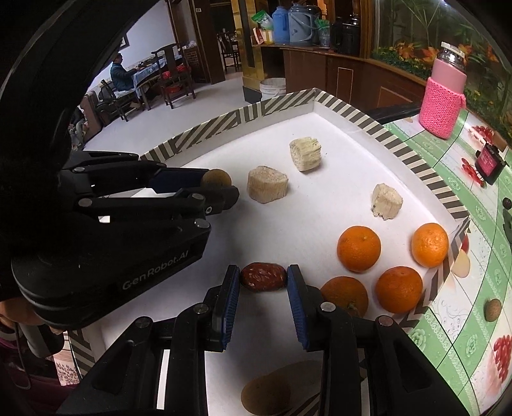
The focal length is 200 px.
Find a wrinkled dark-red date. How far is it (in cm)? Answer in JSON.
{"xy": [258, 276], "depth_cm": 11.3}
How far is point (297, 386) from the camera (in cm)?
8.5
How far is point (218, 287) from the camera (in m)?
0.098
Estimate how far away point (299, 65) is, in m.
1.052
